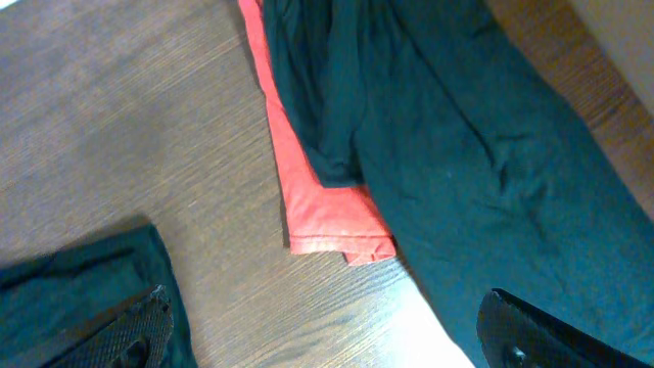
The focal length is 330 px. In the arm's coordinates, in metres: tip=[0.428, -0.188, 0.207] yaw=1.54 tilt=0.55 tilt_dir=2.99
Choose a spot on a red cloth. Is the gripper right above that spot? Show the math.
Red cloth: pixel (334, 221)
Spot straight below the gripper: (307, 248)
Gap right in the picture ≈ 0.023 m
Gap up in the picture ≈ 0.025 m
Picture right, in the arm's axes = (cos(yaw), sin(yaw)) = (cos(1.54), sin(1.54)) = (0.031, 1.000)
Picture up, in the arm's axes = (-sin(yaw), cos(yaw)) = (-1.000, 0.031)
Move = gap right × picture right + gap up × picture up = 0.023 × (0.031, 1.000) + 0.025 × (-1.000, 0.031) = (-0.024, 0.024) m
Goal = tip + move = (0.428, -0.188) + (-0.024, 0.024) = (0.404, -0.164) m
Length of the move = √((-0.024)² + 0.024²) = 0.034 m
Lined up (within 0.02 m)? 0.034 ≥ 0.02, so no
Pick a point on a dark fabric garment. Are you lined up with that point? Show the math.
Dark fabric garment: pixel (430, 118)
Spot straight below the gripper: (307, 248)
Gap right in the picture ≈ 0.105 m
Gap up in the picture ≈ 0.114 m
Picture right, in the arm's axes = (cos(yaw), sin(yaw)) = (cos(1.54), sin(1.54)) = (0.031, 1.000)
Picture up, in the arm's axes = (-sin(yaw), cos(yaw)) = (-1.000, 0.031)
Move = gap right × picture right + gap up × picture up = 0.105 × (0.031, 1.000) + 0.114 × (-1.000, 0.031) = (-0.111, 0.109) m
Goal = tip + move = (0.428, -0.188) + (-0.111, 0.109) = (0.317, -0.079) m
Length of the move = √((-0.111)² + 0.109²) = 0.156 m
Lined up (within 0.02 m)? 0.156 ≥ 0.02, so no
